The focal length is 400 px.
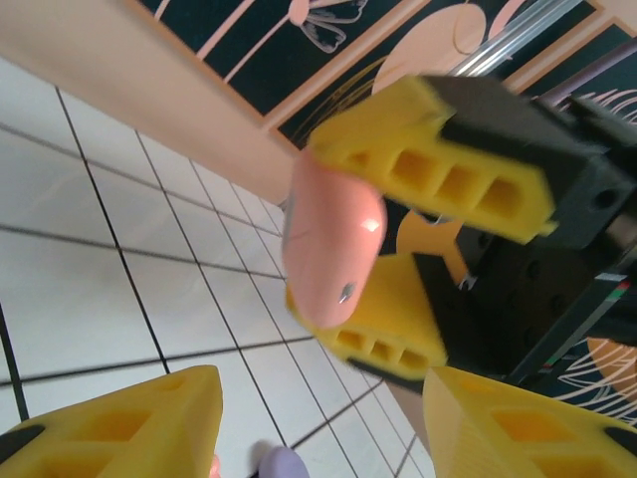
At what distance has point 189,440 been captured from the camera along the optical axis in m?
0.072

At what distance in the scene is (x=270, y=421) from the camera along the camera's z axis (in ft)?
1.133

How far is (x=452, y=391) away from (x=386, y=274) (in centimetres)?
9.8

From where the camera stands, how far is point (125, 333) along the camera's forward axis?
0.885 ft

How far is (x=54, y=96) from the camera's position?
1.227 feet

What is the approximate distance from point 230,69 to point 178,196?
0.191 metres

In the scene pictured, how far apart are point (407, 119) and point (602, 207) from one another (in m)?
0.053

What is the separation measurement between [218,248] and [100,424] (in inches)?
16.31

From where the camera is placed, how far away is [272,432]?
33.8 centimetres

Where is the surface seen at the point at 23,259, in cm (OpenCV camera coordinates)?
(-17.9, 1.1, 23.8)

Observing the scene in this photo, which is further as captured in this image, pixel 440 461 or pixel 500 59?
pixel 500 59

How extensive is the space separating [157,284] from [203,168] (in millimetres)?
298

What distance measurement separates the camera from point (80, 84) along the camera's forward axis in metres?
0.428

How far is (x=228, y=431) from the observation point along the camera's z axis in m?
0.295

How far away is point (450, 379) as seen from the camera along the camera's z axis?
0.078m

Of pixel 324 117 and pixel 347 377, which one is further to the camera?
pixel 324 117

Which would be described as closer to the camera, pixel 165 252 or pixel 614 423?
pixel 614 423

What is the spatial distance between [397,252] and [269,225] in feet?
0.914

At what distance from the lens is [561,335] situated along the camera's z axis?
12.3 cm

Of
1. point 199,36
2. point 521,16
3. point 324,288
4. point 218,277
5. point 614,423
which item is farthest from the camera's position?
point 521,16

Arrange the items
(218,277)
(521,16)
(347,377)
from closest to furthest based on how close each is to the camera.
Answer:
(218,277) < (347,377) < (521,16)

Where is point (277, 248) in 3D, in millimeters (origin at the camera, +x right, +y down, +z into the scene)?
(-65, 12, 651)

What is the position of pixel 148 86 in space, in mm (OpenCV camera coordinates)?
(-205, -190, 479)
